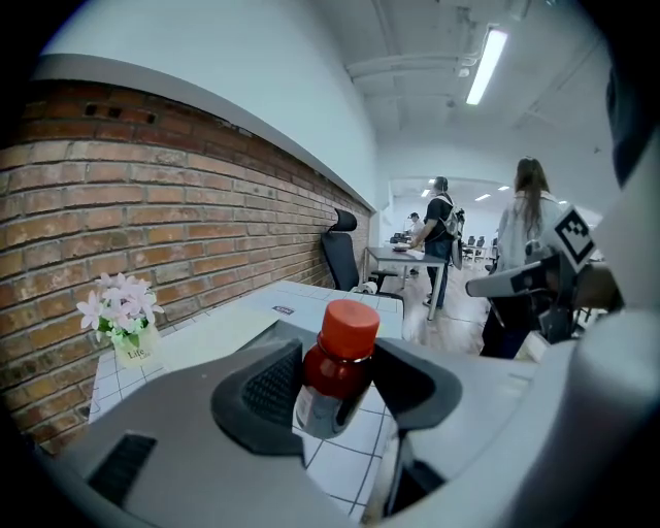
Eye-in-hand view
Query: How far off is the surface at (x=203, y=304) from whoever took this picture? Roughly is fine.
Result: The depth is 0.45 m.
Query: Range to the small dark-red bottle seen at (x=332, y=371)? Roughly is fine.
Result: It's 0.09 m away.
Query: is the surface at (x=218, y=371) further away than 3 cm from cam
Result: Yes.
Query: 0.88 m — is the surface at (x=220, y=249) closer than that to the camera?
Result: Yes.
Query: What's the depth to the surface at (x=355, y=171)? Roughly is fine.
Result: That's 1.43 m.
